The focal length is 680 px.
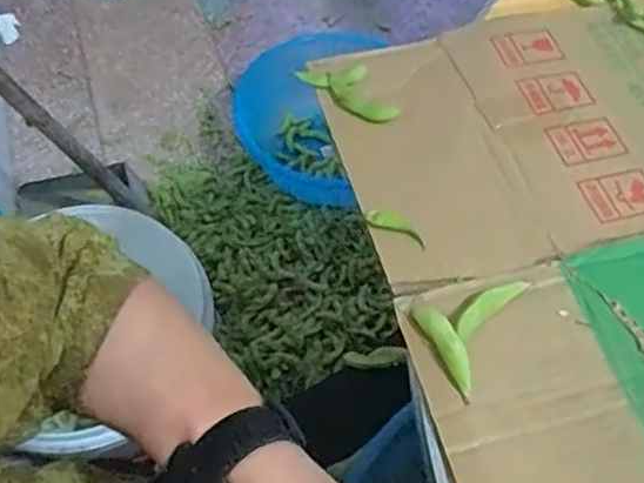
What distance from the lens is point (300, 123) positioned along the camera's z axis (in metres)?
1.474

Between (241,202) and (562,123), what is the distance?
916 mm

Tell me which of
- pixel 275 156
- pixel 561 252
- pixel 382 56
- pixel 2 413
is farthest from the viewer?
pixel 275 156

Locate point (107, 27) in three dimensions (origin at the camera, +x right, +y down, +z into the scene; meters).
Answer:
(-0.533, -0.533, 1.687)

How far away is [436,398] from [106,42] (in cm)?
153.7

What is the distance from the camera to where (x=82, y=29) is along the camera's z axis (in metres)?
1.680

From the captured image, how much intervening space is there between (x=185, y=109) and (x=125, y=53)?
0.267 meters

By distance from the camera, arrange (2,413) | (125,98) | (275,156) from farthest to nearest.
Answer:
(125,98) > (275,156) > (2,413)

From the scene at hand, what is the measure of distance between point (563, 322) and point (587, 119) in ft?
0.581

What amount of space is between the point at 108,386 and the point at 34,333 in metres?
0.042

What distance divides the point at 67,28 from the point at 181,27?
0.909 feet

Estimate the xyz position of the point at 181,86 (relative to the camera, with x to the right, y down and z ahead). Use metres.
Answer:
(-0.335, -0.371, 1.619)

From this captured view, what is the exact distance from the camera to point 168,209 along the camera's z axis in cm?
136.4

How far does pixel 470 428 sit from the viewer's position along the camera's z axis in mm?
386

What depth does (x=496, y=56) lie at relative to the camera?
54.6cm

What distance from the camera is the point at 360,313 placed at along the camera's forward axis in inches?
46.46

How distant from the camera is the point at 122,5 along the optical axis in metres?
1.793

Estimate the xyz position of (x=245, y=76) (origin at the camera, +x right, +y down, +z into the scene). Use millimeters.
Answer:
(-159, -341, 1396)

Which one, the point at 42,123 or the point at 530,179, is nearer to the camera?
the point at 530,179

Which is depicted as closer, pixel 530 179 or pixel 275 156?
pixel 530 179

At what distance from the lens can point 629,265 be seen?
17.36 inches

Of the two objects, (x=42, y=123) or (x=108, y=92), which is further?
(x=108, y=92)

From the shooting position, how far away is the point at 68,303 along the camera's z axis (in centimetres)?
31.8
